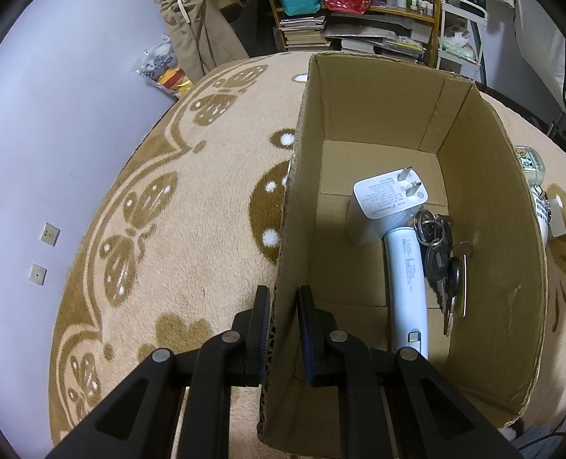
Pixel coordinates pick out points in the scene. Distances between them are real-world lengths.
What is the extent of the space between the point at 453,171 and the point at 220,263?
24.3 centimetres

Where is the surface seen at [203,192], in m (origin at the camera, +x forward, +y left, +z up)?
(0.248, 0.090, 0.043)

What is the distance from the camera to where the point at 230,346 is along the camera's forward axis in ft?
0.229

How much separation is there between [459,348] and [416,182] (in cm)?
13.8

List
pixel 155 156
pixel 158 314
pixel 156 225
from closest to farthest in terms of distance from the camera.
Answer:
pixel 158 314
pixel 156 225
pixel 155 156

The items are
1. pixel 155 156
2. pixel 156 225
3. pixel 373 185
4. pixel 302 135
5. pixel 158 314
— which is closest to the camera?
pixel 302 135

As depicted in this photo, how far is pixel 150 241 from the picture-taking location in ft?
0.792

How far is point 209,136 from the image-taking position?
0.292m

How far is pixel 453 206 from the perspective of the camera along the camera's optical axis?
0.563 ft

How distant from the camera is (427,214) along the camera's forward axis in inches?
6.16

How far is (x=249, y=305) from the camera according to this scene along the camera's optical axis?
0.187 m

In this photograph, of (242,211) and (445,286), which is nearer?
(445,286)

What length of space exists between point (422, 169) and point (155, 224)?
31.1 cm

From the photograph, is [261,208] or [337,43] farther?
[337,43]

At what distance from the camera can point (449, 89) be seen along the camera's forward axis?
126 millimetres

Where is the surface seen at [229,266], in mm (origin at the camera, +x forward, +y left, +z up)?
(204, 50, -34)

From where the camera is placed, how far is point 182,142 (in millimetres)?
309

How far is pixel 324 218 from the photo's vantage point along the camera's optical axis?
0.656 feet

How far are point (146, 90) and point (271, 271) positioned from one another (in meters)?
1.159

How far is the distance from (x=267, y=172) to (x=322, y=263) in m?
0.112

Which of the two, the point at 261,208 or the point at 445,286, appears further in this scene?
the point at 261,208

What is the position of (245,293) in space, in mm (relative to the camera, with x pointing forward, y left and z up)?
(192, 33, -55)

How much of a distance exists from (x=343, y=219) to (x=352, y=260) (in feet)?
0.125
